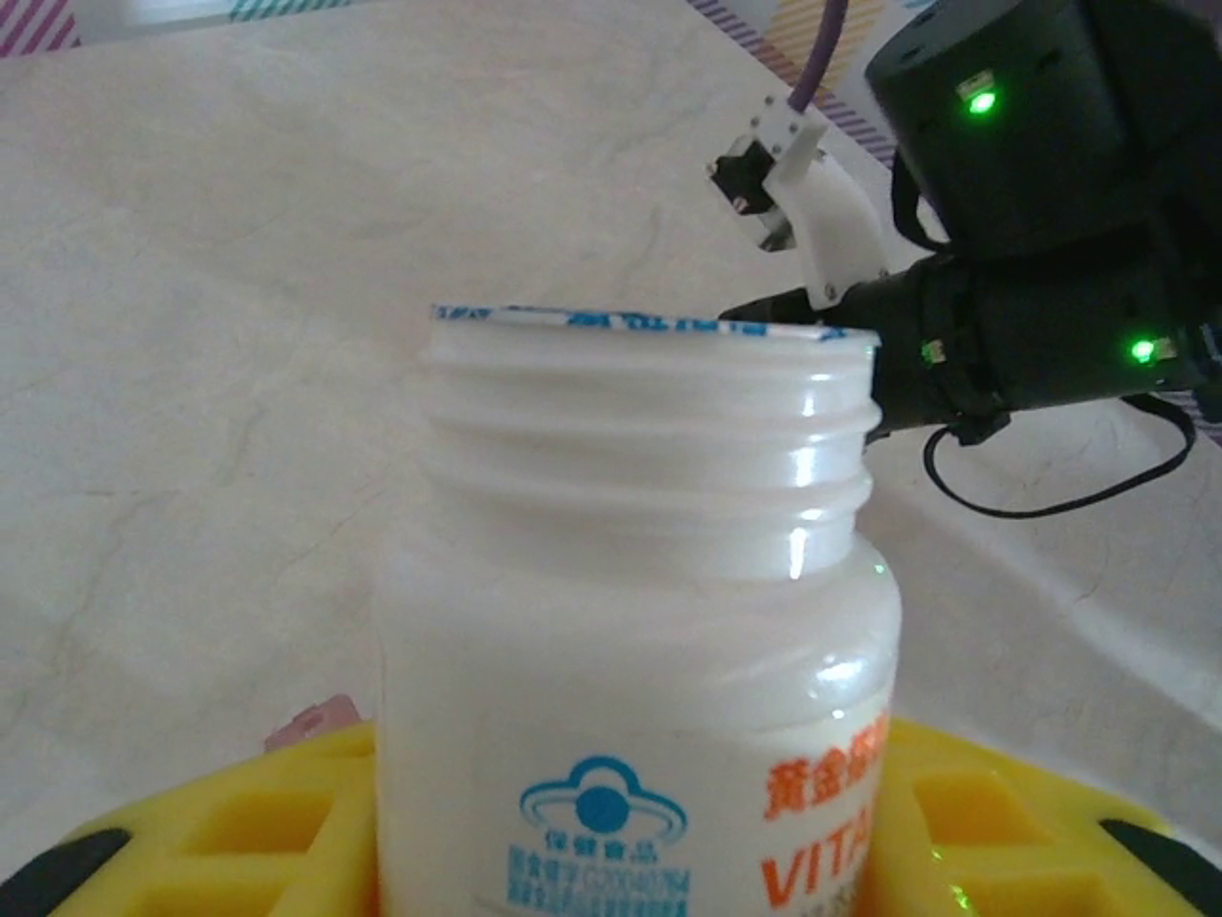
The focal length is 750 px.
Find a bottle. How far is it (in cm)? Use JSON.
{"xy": [631, 631], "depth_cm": 5.1}
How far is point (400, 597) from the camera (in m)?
0.058
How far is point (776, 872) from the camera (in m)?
0.054
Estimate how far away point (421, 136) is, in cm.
45.2
